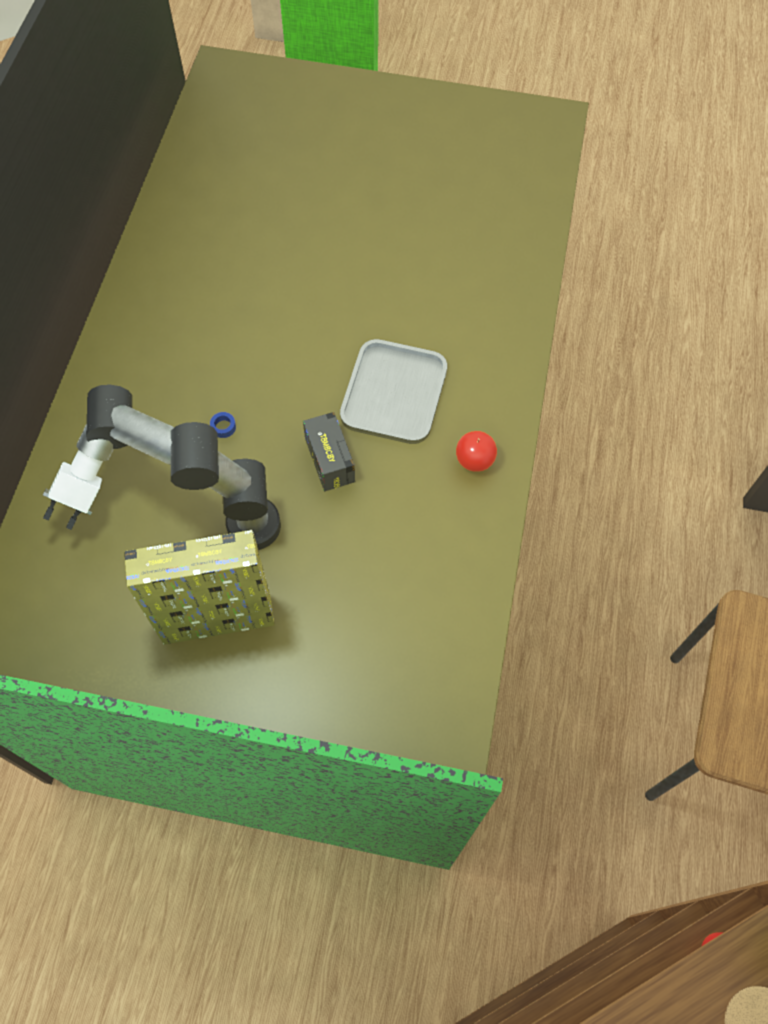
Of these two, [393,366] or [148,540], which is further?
[393,366]

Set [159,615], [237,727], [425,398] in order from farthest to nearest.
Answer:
1. [425,398]
2. [159,615]
3. [237,727]

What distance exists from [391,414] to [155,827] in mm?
1261

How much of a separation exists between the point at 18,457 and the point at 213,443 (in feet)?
2.08

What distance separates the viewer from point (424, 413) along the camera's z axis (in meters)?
1.91

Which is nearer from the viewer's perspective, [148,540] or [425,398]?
[148,540]

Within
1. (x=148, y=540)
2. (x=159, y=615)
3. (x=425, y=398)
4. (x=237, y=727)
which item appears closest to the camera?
(x=237, y=727)

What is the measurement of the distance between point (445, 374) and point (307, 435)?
324mm

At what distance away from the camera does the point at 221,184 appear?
7.122 ft

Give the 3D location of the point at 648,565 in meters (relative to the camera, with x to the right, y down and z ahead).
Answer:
(0.754, 0.153, 2.747)

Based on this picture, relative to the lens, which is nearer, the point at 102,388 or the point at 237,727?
the point at 237,727

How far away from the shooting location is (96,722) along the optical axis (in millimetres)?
1548

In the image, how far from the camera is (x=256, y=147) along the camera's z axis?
7.287 feet

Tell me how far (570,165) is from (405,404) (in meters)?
0.75

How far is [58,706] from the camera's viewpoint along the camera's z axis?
4.890ft

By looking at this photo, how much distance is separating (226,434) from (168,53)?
109.7cm

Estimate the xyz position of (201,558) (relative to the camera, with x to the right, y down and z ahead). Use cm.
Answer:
(-27.8, 7.1, 146.6)

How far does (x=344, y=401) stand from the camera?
1903mm

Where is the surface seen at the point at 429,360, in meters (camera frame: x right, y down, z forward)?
(0.093, -0.309, 1.963)

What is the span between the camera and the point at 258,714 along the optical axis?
164.6cm

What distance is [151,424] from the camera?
5.137 ft

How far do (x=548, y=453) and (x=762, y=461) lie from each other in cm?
64.3

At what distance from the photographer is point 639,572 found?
273.7cm
